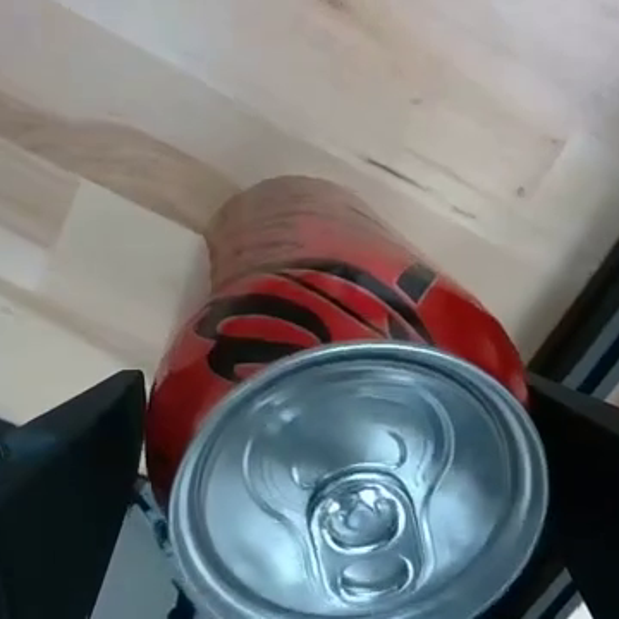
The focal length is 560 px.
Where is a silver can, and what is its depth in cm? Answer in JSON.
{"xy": [360, 496], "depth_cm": 7.7}
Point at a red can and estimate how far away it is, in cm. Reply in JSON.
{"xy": [320, 282], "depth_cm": 8.5}
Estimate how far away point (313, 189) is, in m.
0.17
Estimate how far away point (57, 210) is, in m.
0.18
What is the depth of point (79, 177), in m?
0.18
